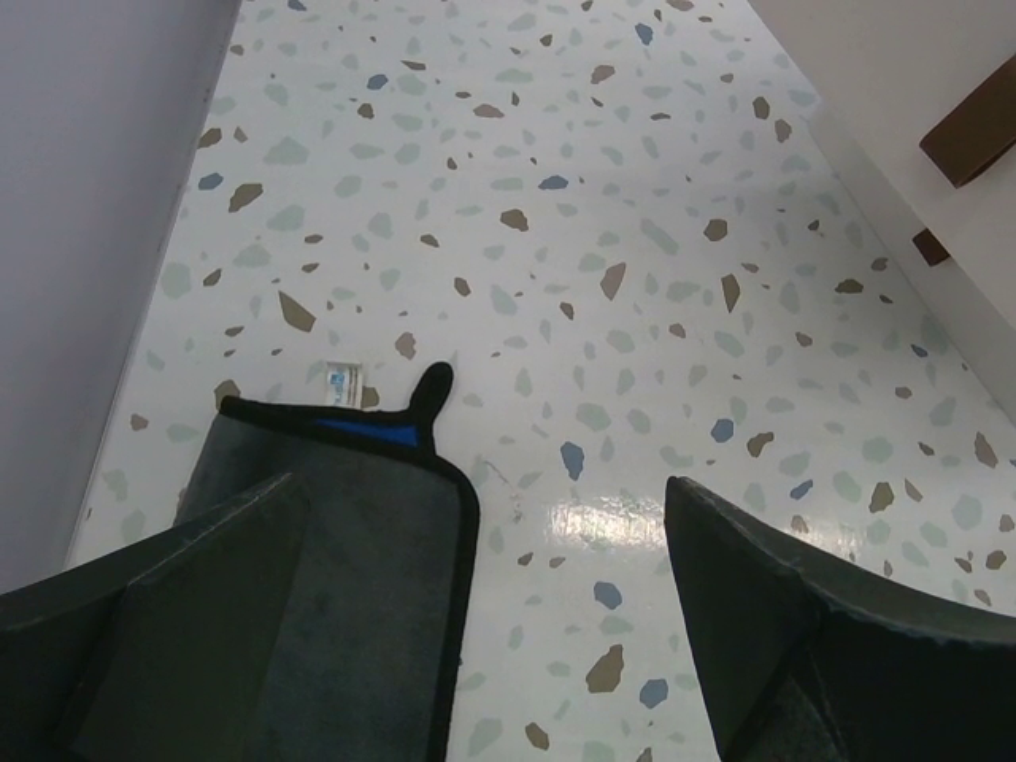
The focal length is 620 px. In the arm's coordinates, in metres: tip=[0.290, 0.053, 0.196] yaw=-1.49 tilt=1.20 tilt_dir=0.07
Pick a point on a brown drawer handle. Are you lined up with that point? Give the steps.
Brown drawer handle: pixel (972, 138)
Going straight down, the gripper lands at: (487, 559)
Error right in the picture ~ 0.154 m
Error up in the picture ~ 0.113 m
Picture right, in the arm's axes = (cos(yaw), sin(yaw)) = (cos(-1.49), sin(-1.49)) = (0.081, -0.997)
Picture up, in the arm's axes = (-sin(yaw), cos(yaw)) = (0.997, 0.081)
Move = error right * picture right + error up * picture up = 0.154 * (0.081, -0.997) + 0.113 * (0.997, 0.081) = (0.125, -0.144) m
Target = tip + move = (0.290, 0.053) + (0.125, -0.144) = (0.415, -0.091) m
Length of the move = sqrt(0.125**2 + (-0.144)**2) = 0.191 m
Lined up (within 0.02 m)? 0.191 >= 0.02, so no
